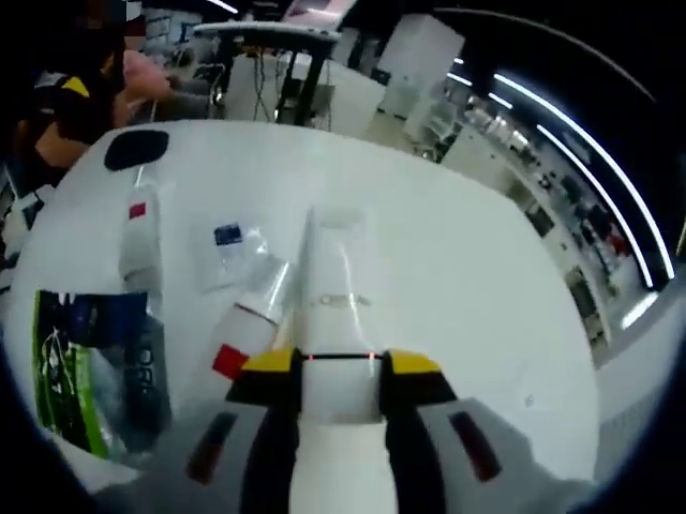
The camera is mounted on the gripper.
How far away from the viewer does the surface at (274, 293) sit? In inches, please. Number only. 4.9
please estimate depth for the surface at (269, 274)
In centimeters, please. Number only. 14.1
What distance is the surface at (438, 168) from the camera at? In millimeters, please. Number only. 457
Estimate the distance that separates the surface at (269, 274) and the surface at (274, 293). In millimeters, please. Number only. 20
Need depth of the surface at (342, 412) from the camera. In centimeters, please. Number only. 7.9
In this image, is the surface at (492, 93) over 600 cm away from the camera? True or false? false
